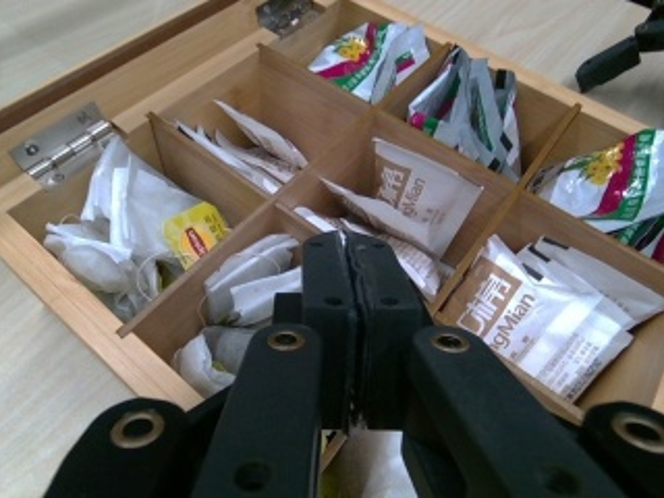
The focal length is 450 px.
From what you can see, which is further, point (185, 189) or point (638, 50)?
point (638, 50)

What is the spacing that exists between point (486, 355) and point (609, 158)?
17.6 cm

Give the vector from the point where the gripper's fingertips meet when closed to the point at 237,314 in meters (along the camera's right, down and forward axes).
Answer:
(-0.035, 0.015, 0.040)

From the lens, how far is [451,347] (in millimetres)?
76

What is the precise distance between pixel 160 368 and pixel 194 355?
1.1 centimetres

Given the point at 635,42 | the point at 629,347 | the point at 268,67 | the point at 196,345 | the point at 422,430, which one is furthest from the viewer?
the point at 635,42

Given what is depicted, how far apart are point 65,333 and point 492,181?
20.5cm

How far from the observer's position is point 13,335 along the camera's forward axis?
20.4cm

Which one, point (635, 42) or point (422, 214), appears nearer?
point (422, 214)

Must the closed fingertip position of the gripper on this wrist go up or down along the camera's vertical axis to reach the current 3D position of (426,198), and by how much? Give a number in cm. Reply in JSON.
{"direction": "up", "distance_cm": 3.0}

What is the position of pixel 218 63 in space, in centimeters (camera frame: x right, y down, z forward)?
(-5.4, -8.9, 21.2)

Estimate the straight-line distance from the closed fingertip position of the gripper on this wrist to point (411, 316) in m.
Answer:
0.033

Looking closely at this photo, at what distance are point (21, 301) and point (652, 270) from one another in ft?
0.901

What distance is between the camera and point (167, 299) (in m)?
0.144

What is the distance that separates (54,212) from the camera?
0.168 meters

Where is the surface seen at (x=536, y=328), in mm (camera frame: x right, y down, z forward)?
(79, 31, 180)

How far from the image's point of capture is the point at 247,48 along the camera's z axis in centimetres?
22.0

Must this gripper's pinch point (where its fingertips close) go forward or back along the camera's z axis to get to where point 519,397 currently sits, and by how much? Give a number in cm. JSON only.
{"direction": "back", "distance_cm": 5.2}

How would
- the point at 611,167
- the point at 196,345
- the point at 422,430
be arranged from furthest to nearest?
the point at 611,167
the point at 196,345
the point at 422,430

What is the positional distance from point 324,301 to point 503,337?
0.389 ft

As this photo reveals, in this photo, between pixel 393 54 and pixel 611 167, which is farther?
pixel 393 54

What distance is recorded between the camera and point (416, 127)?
203mm

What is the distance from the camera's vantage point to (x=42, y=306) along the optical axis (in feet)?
0.700

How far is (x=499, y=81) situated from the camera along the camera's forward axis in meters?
0.227

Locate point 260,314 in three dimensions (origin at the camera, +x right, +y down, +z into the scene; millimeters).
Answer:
(-25, 23, 157)

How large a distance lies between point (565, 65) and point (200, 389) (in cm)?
37.1

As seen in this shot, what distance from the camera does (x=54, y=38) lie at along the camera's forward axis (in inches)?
12.89
